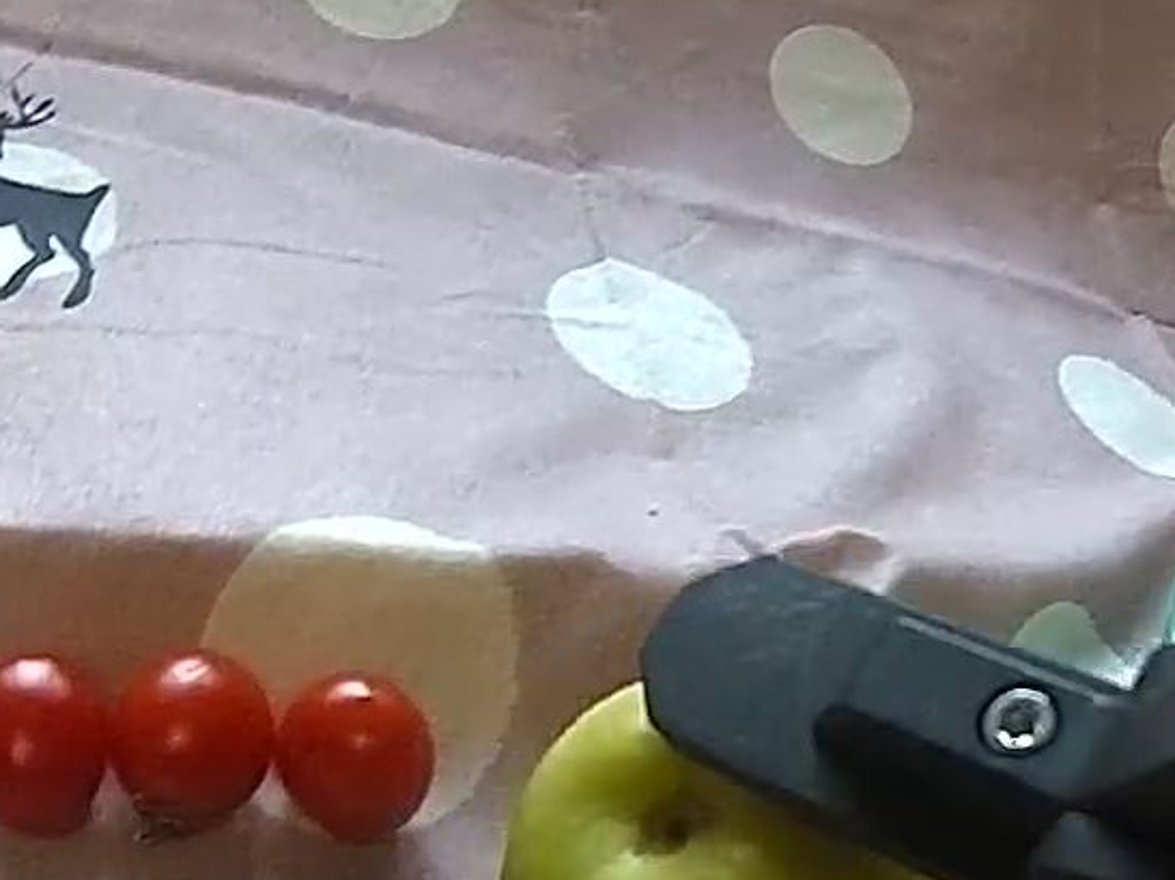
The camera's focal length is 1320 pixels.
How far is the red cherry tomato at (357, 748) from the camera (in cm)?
23.6
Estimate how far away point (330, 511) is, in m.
0.252
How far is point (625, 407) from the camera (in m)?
0.354
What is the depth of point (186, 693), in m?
0.215
